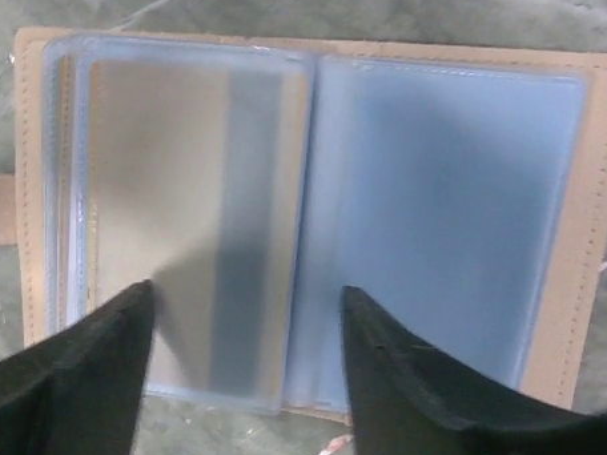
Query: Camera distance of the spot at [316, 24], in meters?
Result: 0.149
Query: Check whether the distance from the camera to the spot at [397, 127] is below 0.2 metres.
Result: yes
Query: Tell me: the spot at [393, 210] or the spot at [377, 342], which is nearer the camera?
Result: spot at [377, 342]
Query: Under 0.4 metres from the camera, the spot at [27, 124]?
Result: yes
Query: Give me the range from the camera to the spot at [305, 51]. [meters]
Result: 0.146
